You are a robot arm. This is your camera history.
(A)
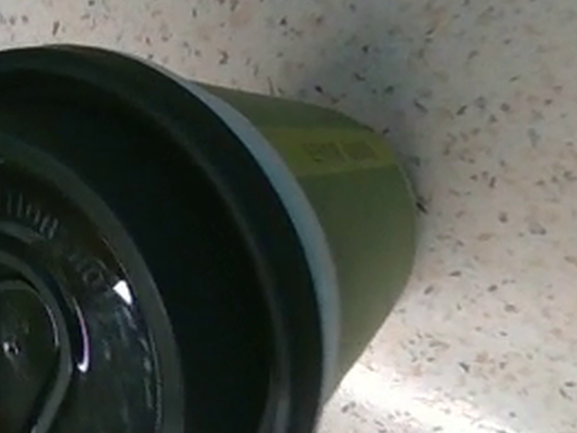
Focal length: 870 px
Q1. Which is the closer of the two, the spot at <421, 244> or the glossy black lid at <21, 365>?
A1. The glossy black lid at <21, 365>.

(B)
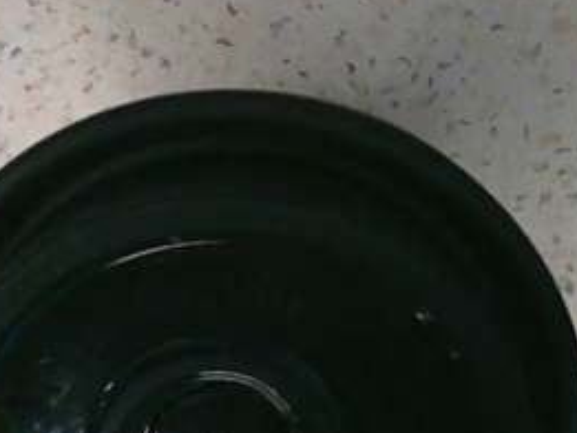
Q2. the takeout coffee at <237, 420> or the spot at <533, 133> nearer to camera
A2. The takeout coffee at <237, 420>.

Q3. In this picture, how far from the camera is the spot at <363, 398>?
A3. 9.5 cm.

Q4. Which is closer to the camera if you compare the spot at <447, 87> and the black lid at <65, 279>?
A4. The black lid at <65, 279>.

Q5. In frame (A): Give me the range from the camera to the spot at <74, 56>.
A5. 12.8 cm.

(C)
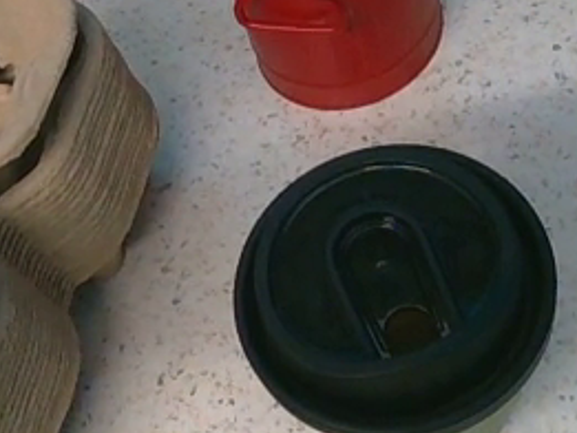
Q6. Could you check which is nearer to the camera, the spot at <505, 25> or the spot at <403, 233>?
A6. The spot at <403, 233>.

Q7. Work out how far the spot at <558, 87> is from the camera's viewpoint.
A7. 39.0 cm.

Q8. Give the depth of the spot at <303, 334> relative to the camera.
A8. 23.0 cm.

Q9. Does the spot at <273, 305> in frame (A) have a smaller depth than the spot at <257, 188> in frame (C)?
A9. Yes.

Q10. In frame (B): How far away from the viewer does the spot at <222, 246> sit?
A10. 9.1 cm.

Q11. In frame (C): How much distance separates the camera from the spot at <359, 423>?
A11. 22.5 cm.

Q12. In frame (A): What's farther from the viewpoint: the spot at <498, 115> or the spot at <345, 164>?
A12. The spot at <498, 115>.

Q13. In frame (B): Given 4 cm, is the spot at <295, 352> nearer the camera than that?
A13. No.

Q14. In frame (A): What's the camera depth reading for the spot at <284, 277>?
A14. 12.3 cm.

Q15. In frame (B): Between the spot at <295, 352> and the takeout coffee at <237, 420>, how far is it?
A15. 1.1 cm.

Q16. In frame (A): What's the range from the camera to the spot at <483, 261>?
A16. 22.5 cm.

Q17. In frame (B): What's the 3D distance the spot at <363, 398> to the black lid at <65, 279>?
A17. 3.5 cm.

